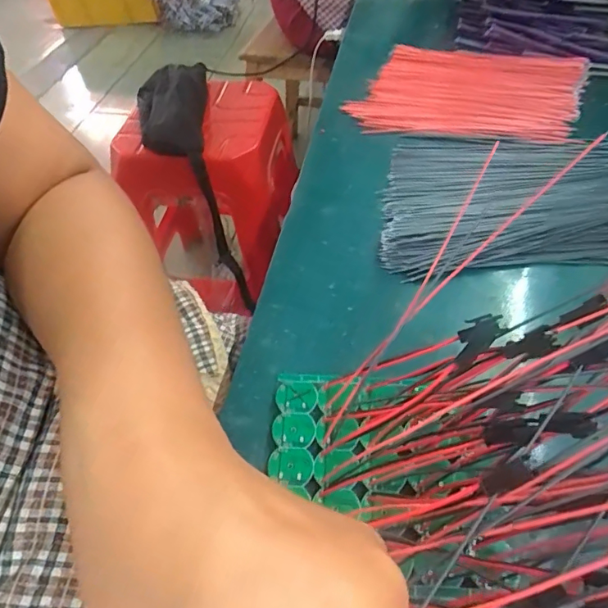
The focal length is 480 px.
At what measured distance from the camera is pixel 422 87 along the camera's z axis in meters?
0.466

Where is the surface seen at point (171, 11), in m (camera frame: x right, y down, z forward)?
(-0.613, -1.359, 2.228)

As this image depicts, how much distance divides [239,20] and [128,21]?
0.533m

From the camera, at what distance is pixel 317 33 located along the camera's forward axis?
3.445ft

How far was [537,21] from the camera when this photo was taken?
45.9 cm

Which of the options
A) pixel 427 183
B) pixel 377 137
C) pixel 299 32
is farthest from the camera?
pixel 299 32

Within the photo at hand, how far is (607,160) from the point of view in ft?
1.217

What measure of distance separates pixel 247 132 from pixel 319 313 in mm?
678

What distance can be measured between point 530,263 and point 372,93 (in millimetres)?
247

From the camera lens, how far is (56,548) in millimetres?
221

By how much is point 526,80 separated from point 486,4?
14.5cm

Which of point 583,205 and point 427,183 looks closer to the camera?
point 583,205

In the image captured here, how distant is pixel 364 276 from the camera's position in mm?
323

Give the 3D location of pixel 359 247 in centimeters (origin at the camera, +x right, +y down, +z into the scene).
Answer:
(3.9, -4.0, 34.0)

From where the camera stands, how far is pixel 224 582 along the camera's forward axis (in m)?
0.117

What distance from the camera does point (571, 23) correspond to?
0.446m

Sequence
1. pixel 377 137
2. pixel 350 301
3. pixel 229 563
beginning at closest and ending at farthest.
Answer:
1. pixel 229 563
2. pixel 350 301
3. pixel 377 137

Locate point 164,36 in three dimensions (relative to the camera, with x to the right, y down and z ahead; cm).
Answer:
(-68.7, -131.7, 236.5)

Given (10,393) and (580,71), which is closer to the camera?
(10,393)

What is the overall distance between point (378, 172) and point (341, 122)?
86 millimetres

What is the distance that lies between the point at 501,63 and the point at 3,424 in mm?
496

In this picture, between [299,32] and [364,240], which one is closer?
[364,240]

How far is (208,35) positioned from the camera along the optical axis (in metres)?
2.321
